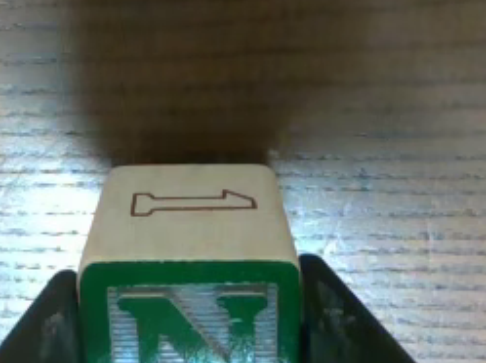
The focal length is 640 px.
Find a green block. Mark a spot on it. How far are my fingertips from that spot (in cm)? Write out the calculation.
Where the fingertips would meet: pixel (173, 321), depth ≈ 9.5 cm
Green block: pixel (188, 322), depth ≈ 8.2 cm
Ahead = object depth - fingertip depth = 8.2 - 9.5 = -1.3 cm
Right of the fingertips ≈ 0.2 cm
Down from the fingertips ≈ -0.4 cm
Total distance = sqrt(ahead^2 + right^2 + down^2) = sqrt((-1.3)^2 + 0.2^2 + (-0.4)^2) = 1.4 cm
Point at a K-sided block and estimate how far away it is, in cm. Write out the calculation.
Pixel: (188, 278)
Edge pixels: (81, 301), (299, 301)
Size in pixels = 299 - 81 = 218 px
Actual size ≈ 2.8 cm
Distance from the camera = focal length * actual size / size in pixels = 640 * 2.8 / 218 = 8.2 cm
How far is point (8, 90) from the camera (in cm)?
11.8
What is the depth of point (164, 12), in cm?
11.3
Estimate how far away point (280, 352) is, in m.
0.083
